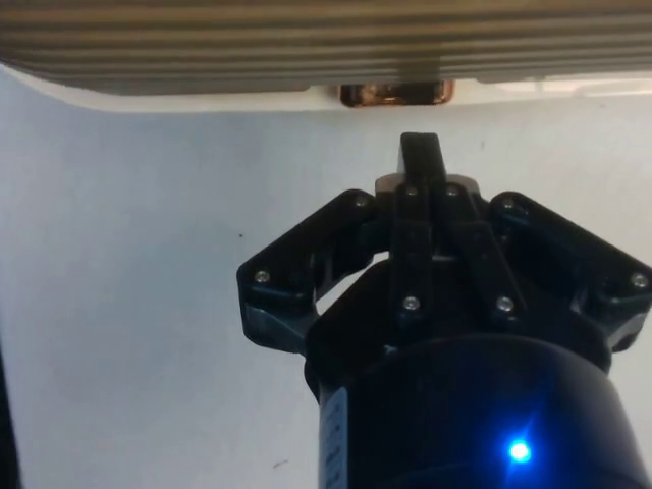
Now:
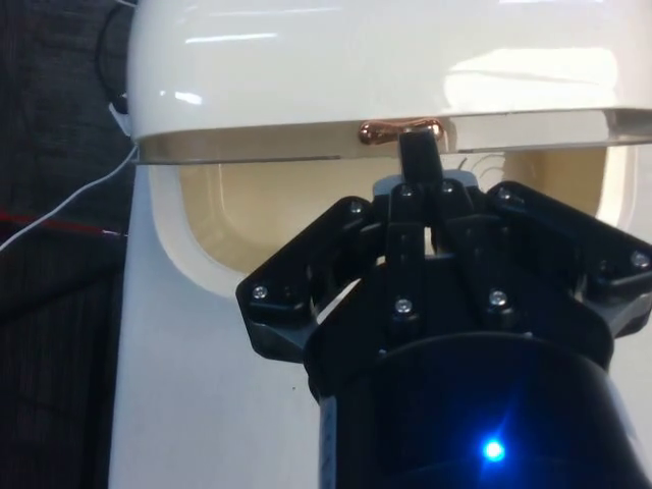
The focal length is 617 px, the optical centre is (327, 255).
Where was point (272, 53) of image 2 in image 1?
out of view
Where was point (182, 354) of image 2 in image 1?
[70, 186]
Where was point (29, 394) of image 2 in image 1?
out of view
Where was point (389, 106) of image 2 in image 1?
out of view
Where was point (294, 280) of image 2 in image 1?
moved
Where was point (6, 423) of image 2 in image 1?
out of view
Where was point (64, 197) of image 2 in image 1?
out of view
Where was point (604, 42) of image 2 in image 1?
out of view
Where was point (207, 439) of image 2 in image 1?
[124, 300]
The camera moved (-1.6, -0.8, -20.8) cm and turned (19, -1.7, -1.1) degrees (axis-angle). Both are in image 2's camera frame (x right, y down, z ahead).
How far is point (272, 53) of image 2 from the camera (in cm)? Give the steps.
In image 1: out of view, so can't triangulate
Estimated depth ≈ 32.7 cm
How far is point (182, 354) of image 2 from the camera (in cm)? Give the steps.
In image 1: (70, 186)
Lens distortion: small
With the camera's turn undone = (70, 186) rotated by (-19, 1.7, 1.1) degrees = (87, 388)
Parallax in x = 87 − 182 = -95 px
Pixels from centre = 87 − 327 = -240 px
Depth = (focal length × move right − pixels from centre × move ahead) ÷ parallax = (617 × (-1.6) − (-240) × (-20.8)) ÷ (-95) = (-987.2 − 4992) ÷ (-95) = -5979.2 ÷ (-95) = 62.9 cm
